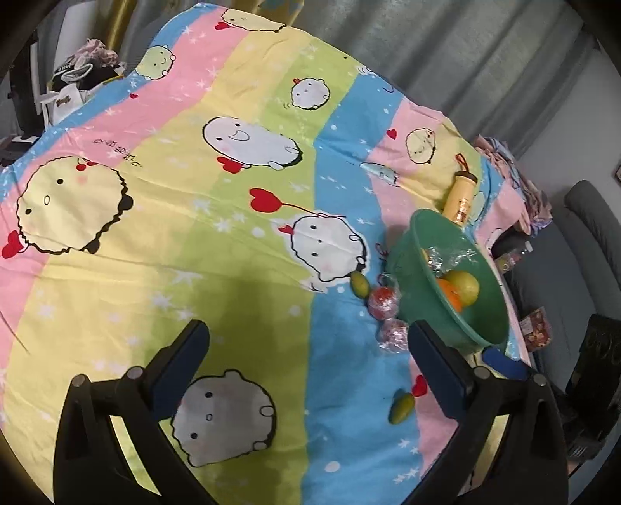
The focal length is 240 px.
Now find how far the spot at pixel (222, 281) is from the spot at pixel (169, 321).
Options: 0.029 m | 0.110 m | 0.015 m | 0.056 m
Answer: 0.056 m
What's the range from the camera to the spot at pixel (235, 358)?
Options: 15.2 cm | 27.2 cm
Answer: 15.2 cm
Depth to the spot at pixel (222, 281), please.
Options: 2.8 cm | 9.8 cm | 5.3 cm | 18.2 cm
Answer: 18.2 cm
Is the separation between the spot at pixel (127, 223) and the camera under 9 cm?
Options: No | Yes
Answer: No
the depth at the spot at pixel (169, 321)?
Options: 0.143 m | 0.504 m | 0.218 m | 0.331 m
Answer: 0.143 m
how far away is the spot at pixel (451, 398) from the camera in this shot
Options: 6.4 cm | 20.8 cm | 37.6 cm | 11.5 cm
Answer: 6.4 cm
